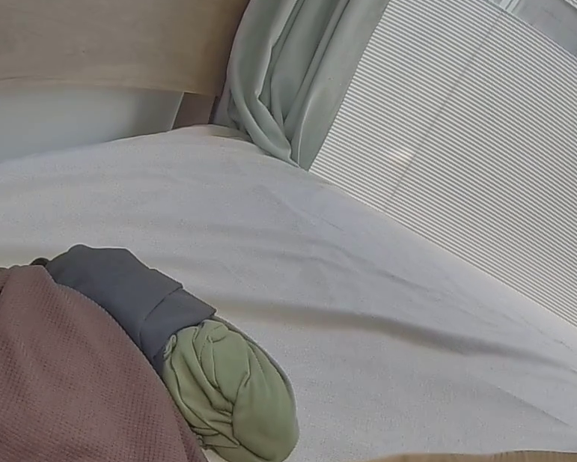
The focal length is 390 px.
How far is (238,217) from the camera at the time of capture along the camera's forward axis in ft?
2.203

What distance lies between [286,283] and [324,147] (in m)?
0.810

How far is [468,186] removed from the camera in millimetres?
1156

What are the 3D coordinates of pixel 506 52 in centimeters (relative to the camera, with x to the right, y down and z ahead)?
(58.2, -57.7, 104.6)

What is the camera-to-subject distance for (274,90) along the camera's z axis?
1119 mm

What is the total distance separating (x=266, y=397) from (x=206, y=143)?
79.7cm

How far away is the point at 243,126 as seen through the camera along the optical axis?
3.886 feet

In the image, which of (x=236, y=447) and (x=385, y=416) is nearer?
(x=236, y=447)

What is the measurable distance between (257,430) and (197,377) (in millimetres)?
58

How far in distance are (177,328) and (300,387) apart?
127 mm

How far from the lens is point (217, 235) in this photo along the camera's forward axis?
58.3 centimetres

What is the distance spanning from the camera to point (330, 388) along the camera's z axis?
0.365 metres

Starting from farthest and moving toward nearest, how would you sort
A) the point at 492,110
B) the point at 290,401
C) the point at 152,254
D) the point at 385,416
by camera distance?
the point at 492,110 → the point at 152,254 → the point at 385,416 → the point at 290,401

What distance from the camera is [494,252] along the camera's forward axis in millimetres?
1171

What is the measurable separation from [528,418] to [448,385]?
0.137 meters

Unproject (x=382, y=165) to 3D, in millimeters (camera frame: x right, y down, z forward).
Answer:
(276, -210, 1221)

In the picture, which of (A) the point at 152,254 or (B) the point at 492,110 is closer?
(A) the point at 152,254

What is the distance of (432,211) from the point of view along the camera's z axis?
3.959ft

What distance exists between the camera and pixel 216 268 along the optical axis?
0.497 metres

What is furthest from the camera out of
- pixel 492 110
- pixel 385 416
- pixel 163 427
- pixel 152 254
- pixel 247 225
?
pixel 492 110

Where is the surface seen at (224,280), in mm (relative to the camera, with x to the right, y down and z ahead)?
(-75, 55, 479)

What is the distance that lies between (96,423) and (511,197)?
123.3cm

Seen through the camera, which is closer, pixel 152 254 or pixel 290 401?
pixel 290 401
